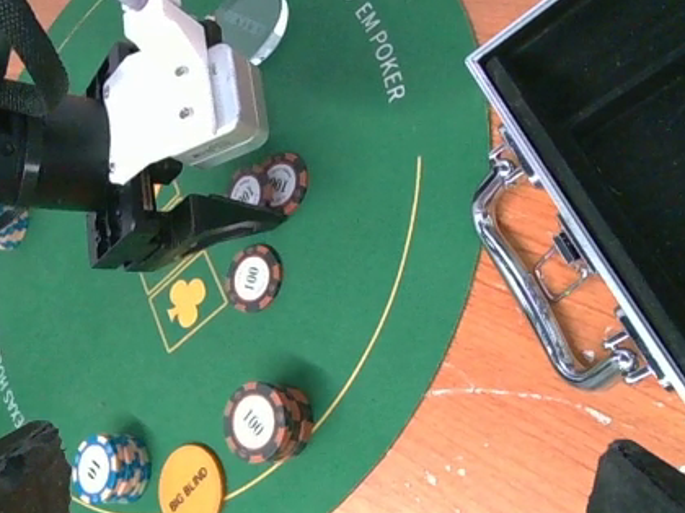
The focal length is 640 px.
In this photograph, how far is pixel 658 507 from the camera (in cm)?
7.9

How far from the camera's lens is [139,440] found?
0.396 m

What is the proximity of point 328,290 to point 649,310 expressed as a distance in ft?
0.543

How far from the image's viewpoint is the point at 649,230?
0.869 ft

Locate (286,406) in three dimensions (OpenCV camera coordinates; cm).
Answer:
(-2.8, 7.4, 31.8)

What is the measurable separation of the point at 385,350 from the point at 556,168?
12.2cm

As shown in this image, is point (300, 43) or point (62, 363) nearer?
point (300, 43)

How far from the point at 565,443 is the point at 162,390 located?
0.242 m

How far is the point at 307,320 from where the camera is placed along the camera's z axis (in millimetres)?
351

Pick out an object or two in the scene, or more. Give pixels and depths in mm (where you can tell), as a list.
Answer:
- flat orange disc [191, 486]: 365 mm
- lone red-and-black chip [253, 277]: 372 mm
- clear round disc [248, 15]

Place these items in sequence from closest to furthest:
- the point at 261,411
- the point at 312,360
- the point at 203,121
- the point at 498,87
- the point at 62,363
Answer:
the point at 203,121 → the point at 498,87 → the point at 261,411 → the point at 312,360 → the point at 62,363

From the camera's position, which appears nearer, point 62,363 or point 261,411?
point 261,411

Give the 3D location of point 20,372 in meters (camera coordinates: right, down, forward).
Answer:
(-0.246, 0.088, 0.480)

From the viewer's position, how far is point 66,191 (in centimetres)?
28.8

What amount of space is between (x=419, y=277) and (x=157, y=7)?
173 millimetres

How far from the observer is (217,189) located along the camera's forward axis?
40.9cm

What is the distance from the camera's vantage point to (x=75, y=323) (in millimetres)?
456

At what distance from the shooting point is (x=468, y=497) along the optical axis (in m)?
0.288
